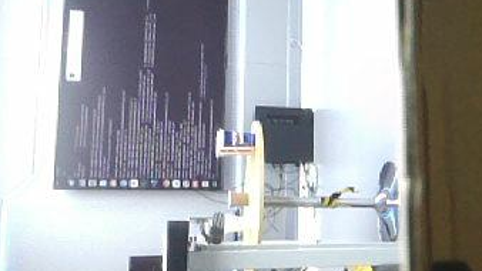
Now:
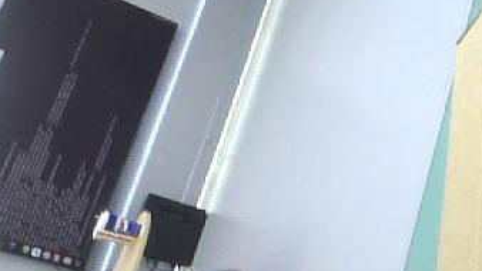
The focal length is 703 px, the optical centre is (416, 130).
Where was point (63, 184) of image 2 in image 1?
[178, 118]
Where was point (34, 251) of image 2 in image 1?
[174, 183]
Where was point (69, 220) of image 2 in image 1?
[194, 148]
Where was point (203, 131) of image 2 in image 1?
[284, 36]
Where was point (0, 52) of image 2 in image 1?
[80, 13]
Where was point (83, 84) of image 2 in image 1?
[163, 22]
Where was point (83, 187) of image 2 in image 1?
[196, 116]
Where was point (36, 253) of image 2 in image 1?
[176, 184]
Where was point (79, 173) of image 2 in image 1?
[188, 104]
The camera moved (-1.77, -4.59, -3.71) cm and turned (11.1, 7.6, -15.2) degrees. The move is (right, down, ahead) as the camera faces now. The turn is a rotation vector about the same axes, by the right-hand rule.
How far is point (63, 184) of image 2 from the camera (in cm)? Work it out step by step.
Same point in image 1: (178, 118)
Lens distortion: small
With the camera's turn undone = (178, 118) rotated by (-11.1, -7.6, 15.2) degrees = (61, 178)
Parallax in y = 178 - 184 = -6 px, too small to triangulate
Depth ≈ 608.5 cm
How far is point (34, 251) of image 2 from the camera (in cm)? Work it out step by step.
Same point in image 1: (174, 183)
Lens distortion: too large to triangulate
Depth ≈ 590.3 cm
